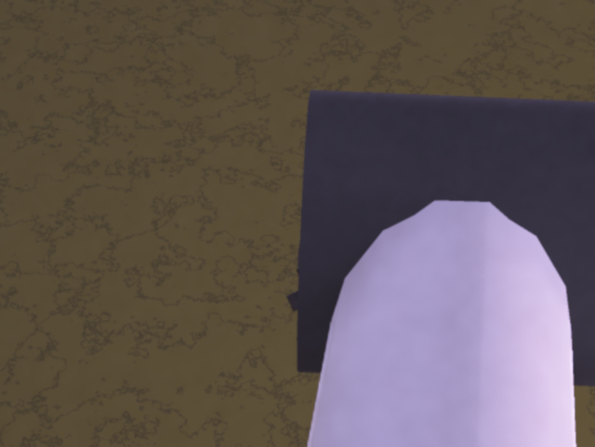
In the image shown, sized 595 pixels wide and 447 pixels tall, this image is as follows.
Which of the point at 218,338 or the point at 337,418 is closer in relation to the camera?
the point at 337,418

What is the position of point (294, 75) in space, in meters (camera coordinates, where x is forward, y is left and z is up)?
(2.339, 0.006, 0.258)

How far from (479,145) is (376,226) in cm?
4.7

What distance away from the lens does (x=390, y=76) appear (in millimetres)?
2340

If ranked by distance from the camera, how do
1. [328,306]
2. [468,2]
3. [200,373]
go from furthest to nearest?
[468,2] → [200,373] → [328,306]

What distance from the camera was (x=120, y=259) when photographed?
1995 millimetres

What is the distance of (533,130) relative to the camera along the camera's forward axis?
1.562 ft

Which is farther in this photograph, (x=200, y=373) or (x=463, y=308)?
(x=200, y=373)

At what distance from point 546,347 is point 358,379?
62 millimetres

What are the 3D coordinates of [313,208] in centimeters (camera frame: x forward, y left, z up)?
(46.0, -0.6, 0.5)

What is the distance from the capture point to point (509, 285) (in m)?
0.43

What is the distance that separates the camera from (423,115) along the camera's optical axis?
1.581ft

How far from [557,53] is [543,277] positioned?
2.02 meters

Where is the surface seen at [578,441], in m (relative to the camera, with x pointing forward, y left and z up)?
(1.753, -0.369, -0.286)

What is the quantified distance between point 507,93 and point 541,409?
196.0cm

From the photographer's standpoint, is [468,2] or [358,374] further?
[468,2]

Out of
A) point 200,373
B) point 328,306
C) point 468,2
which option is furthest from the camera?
point 468,2

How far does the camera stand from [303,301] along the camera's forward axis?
1.528 ft

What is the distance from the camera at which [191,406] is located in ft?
5.87

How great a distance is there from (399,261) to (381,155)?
0.148ft

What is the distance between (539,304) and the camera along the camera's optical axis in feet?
1.41

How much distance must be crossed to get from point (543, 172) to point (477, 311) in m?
0.07

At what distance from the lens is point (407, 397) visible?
14.99 inches
